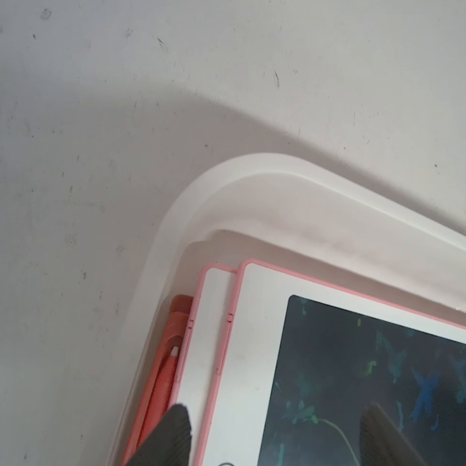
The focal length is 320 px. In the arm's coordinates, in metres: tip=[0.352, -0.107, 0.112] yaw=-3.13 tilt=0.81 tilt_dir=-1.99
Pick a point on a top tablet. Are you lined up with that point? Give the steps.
Top tablet: at (395, 388)
Where the gripper would land if lowered vertically: (190, 380)
Offset right in the picture ~ 0.118 m
Offset up in the picture ~ -0.009 m
Picture right, in the arm's axes = (cos(yaw), sin(yaw)) = (cos(-3.13), sin(-3.13)) = (-1.000, -0.012)
Picture up, in the arm's axes = (-sin(yaw), cos(yaw)) = (0.012, -1.000)
Move = offset right * picture right + offset up * picture up = 0.118 * (-1.000, -0.012) + (-0.009) * (0.012, -1.000) = (-0.118, 0.008) m
Goal = tip + move = (0.352, -0.107) + (-0.118, 0.008) = (0.234, -0.099) m
Length of the move = sqrt((-0.118)**2 + 0.008**2) = 0.118 m
Lined up (within 0.02 m)? 0.118 >= 0.02, so no
